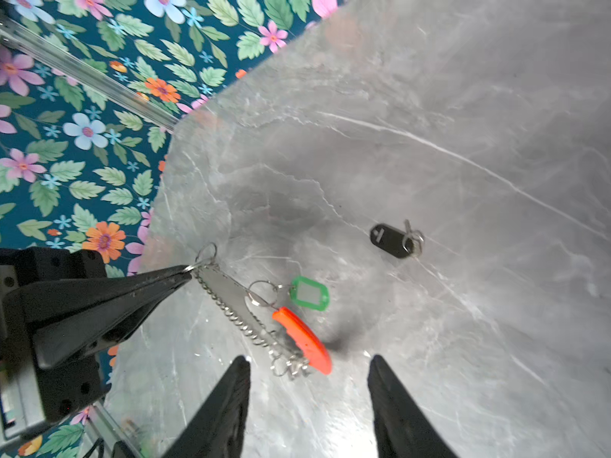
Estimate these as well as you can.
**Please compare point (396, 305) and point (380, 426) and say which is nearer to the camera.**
It's point (380, 426).

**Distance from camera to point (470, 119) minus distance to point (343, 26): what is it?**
Just about -15.0 centimetres.

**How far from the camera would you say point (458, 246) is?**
I'd say 22.4 centimetres.

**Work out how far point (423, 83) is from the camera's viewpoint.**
It's roughly 28.2 centimetres from the lens.

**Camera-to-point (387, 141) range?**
Around 29.4 centimetres.

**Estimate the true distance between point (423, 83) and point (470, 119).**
Just about 7.2 centimetres.

